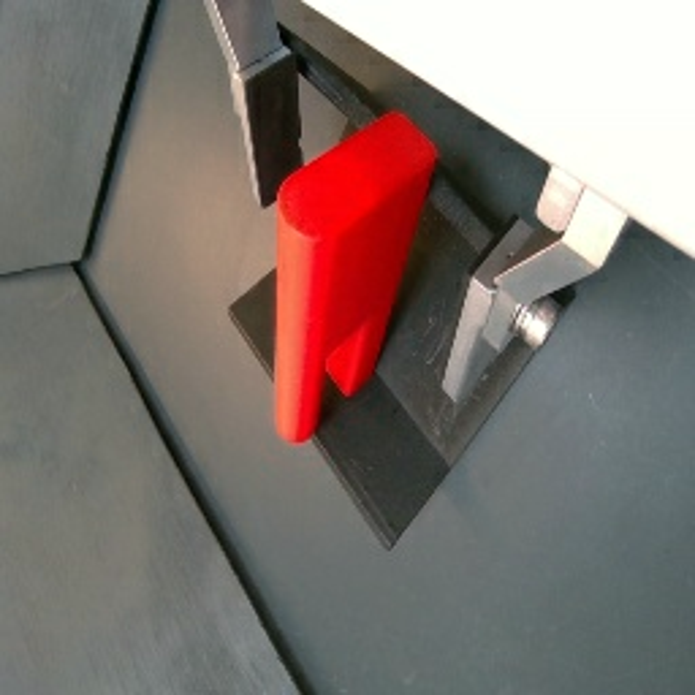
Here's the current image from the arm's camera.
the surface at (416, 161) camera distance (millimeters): 123
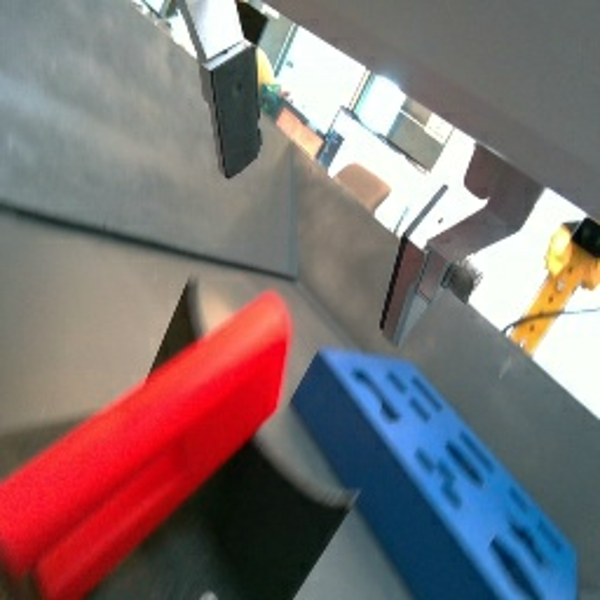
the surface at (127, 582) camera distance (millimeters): 148
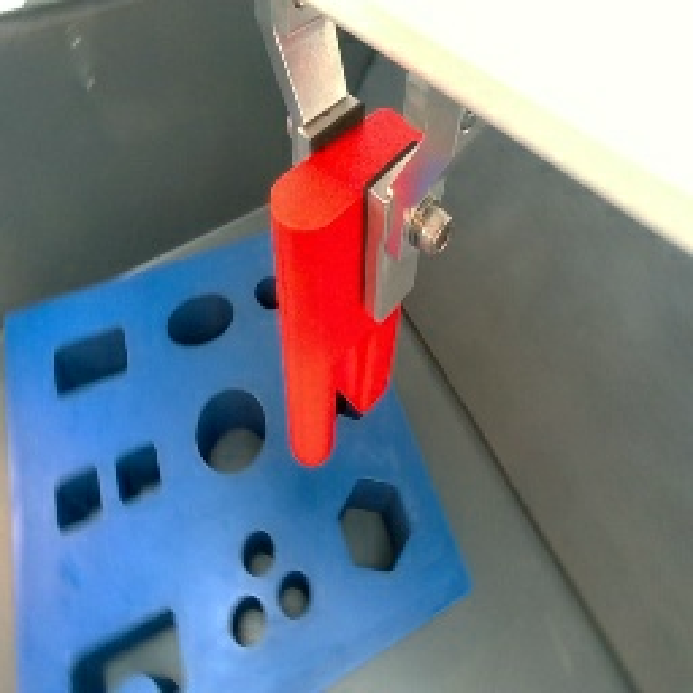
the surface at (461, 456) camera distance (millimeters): 327
